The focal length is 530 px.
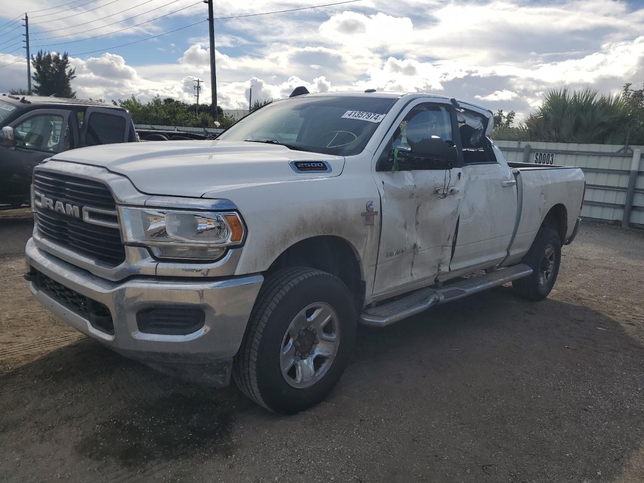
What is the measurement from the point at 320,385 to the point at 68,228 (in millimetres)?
1709

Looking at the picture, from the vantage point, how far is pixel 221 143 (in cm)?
384

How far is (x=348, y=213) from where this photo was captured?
10.5 feet

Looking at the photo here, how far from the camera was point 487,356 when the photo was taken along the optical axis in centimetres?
423

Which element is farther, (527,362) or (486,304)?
(486,304)

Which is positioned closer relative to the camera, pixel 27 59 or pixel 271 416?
pixel 271 416

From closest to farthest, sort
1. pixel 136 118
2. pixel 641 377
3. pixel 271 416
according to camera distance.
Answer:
pixel 271 416
pixel 641 377
pixel 136 118

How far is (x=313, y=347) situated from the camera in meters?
3.10

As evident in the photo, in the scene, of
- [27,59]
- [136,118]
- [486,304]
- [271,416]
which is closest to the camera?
[271,416]

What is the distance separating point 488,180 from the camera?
454 cm

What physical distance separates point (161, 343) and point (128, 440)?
24.1 inches

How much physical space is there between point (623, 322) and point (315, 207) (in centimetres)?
398

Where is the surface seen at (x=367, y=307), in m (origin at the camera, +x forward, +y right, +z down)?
(3.74, 0.32, 0.47)

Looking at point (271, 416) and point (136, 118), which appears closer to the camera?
point (271, 416)

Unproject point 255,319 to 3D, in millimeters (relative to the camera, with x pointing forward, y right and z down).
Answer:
(2769, -348, 408)

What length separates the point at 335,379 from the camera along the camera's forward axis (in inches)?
128

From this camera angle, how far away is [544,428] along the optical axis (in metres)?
3.17

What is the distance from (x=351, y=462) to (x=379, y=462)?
0.15 metres

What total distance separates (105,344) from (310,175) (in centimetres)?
146

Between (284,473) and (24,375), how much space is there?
1890 millimetres

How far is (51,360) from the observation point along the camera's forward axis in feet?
11.7

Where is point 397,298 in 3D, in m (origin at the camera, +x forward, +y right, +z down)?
(4.12, 0.59, 0.44)

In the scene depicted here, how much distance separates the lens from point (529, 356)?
428cm
